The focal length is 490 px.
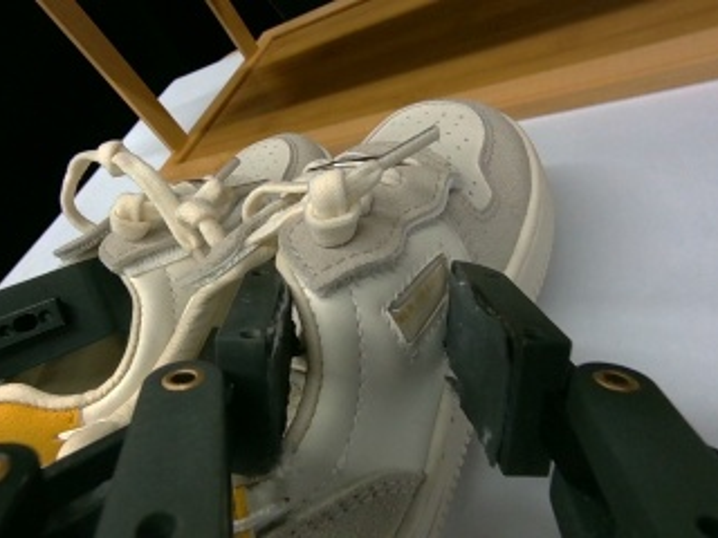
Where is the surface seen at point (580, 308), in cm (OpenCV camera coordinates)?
(6.8, 1.2, 15.5)

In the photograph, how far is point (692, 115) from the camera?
0.184 metres

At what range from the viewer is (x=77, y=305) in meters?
0.113

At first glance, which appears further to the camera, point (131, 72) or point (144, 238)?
point (131, 72)

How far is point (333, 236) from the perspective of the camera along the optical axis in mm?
94

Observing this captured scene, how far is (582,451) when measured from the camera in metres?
0.068

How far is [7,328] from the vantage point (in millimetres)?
102

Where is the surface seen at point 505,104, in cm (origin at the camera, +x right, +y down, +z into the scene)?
(6.7, -7.5, 22.6)

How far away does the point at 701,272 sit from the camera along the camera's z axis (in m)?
0.146

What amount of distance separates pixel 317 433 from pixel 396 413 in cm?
1.5

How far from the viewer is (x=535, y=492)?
0.129m

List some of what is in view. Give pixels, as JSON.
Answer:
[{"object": "loose laces", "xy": [180, 207]}]

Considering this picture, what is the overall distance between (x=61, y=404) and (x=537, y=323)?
12.3 centimetres

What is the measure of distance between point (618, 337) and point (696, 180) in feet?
0.211

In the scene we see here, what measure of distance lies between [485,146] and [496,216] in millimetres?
30

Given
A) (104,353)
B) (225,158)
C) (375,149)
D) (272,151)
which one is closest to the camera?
(375,149)

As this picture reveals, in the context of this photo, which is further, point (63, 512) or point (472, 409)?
point (472, 409)

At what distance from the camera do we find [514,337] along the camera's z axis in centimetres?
7.3
